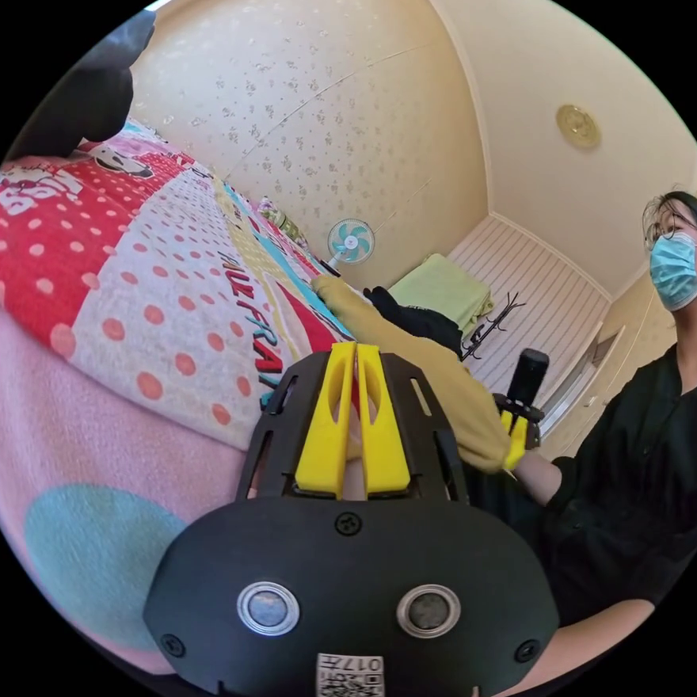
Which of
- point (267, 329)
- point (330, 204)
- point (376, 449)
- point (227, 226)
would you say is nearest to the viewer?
point (376, 449)

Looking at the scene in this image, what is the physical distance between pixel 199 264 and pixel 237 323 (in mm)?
75

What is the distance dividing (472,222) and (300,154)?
2.504 m

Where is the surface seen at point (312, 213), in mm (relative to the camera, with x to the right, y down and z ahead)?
(-308, -1113, 1646)

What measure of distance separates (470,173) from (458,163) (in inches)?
11.05

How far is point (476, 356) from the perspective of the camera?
2.418m

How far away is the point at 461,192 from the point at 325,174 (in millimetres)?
1756

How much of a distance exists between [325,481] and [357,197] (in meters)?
2.157

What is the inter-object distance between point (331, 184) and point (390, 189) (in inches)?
24.36

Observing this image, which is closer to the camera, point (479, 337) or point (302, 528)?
point (302, 528)

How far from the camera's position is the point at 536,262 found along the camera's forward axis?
2.186 meters

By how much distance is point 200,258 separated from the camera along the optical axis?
0.163m

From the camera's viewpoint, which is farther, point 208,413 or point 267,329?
point 267,329

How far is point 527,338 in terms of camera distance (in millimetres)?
2154

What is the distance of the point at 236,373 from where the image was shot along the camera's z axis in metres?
0.099

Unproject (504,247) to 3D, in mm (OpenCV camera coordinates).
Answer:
(2123, -1401, 2430)

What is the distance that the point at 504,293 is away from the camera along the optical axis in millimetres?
2370

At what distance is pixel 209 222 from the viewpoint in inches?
10.43

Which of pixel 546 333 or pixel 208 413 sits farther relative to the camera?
pixel 546 333

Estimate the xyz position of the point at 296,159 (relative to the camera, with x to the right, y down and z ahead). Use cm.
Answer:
(-39.9, -138.2, 127.5)

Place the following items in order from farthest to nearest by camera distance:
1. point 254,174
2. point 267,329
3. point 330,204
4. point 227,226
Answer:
1. point 330,204
2. point 254,174
3. point 227,226
4. point 267,329

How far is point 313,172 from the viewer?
1400 millimetres

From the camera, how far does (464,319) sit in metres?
2.325
